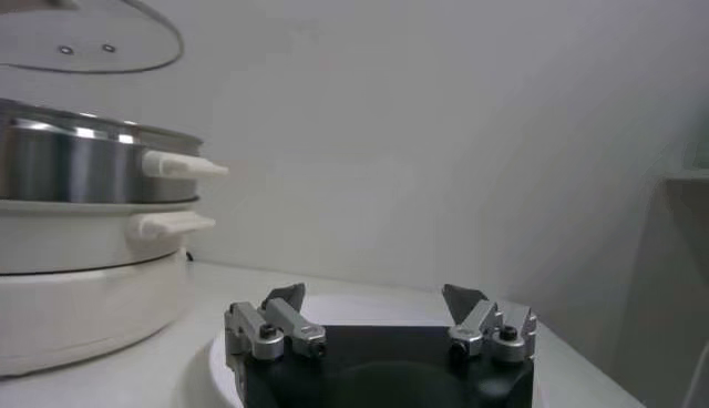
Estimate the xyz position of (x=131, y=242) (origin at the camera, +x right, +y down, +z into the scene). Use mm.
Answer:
(-218, 35, 345)

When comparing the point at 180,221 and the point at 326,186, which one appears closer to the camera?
the point at 180,221

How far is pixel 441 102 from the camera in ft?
2.248

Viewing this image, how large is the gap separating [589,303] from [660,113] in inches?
15.41

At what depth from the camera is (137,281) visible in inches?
14.10

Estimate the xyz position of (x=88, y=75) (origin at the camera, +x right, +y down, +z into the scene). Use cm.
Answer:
(-52.3, -25.0, 69.5)

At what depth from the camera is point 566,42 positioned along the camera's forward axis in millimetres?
673

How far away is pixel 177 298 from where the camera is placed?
43.2cm

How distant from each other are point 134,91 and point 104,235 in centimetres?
49.0

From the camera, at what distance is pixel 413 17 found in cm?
67.0

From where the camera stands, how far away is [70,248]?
305 millimetres

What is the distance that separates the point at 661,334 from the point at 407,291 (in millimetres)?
538

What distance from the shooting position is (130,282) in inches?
13.79

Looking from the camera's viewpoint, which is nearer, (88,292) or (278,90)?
(88,292)

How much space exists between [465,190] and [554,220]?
187mm

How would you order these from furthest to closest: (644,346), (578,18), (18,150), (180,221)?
(644,346), (578,18), (180,221), (18,150)

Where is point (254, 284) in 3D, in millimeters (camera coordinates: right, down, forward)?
(-179, 135, 621)

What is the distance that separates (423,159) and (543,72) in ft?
0.905

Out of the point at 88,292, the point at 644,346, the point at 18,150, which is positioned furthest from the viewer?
the point at 644,346

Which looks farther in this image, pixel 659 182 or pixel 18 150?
pixel 659 182

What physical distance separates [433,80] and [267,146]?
0.340 m

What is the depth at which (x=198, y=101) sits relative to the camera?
69.1cm

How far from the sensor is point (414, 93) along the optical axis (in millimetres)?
684
